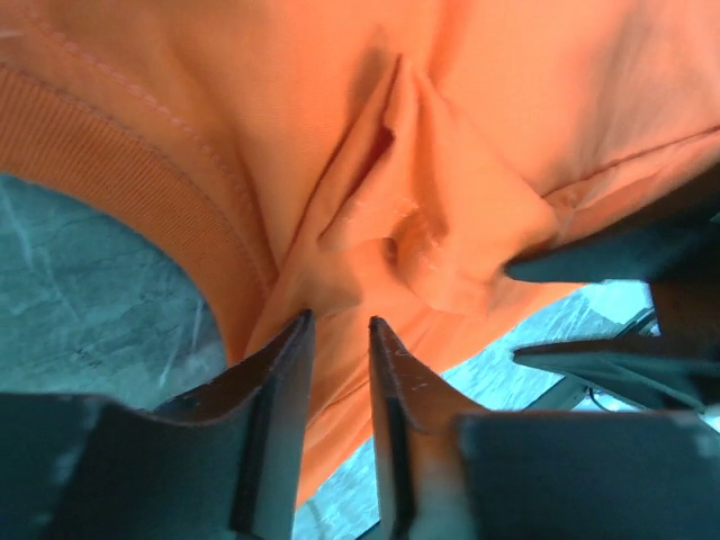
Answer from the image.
does the orange cloth located at (349, 160) fall within 2 centimetres of gripper tips
A: No
B: Yes
A

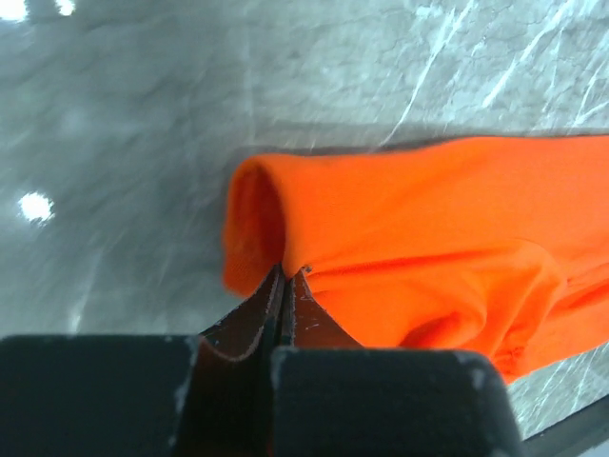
does the orange cloth located at (468, 243) fall within 6.4 centimetres of gripper tips
A: Yes
B: No
B

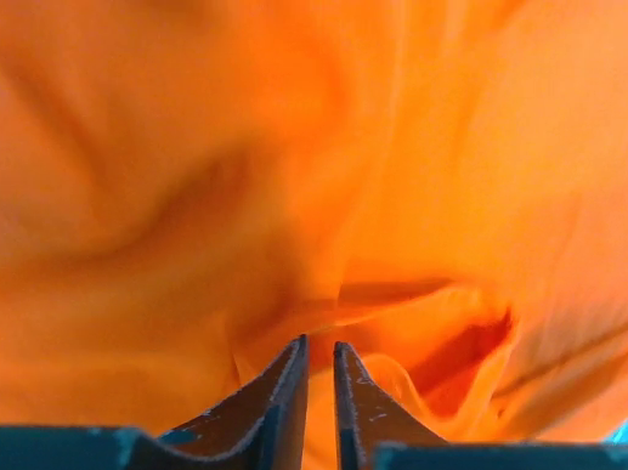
does the orange cloth located at (477, 191) fall within 5 centimetres of gripper tips
A: Yes
B: No
B

